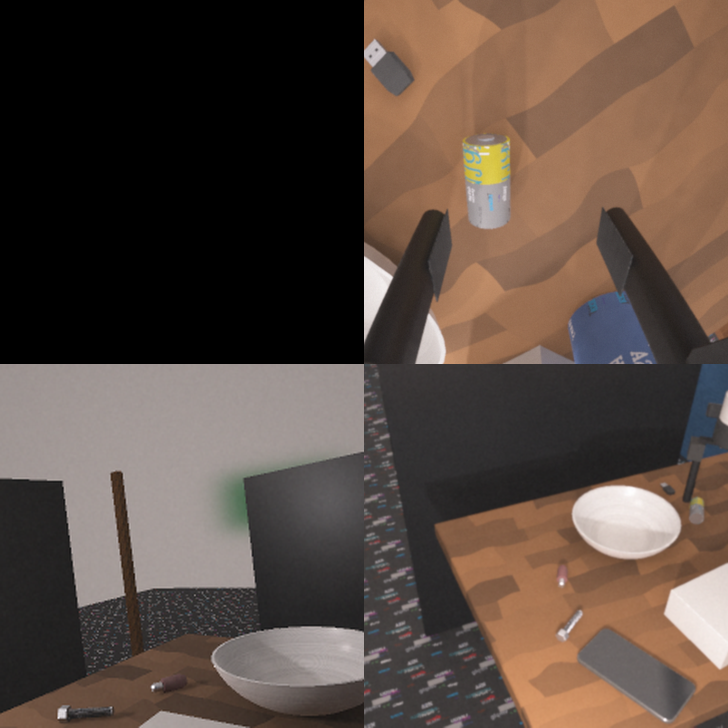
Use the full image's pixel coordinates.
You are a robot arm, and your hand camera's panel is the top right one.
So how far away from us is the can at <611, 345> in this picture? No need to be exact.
184 mm
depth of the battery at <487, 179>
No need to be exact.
152 mm
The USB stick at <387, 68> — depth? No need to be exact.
135 mm
